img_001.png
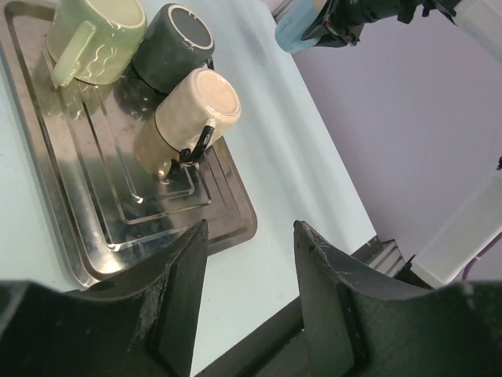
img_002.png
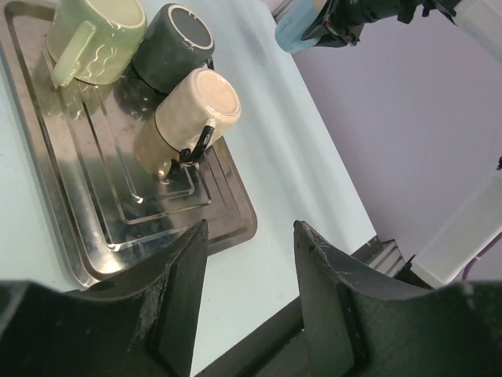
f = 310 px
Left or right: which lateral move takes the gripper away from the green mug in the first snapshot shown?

right

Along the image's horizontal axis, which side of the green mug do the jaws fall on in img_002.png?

right

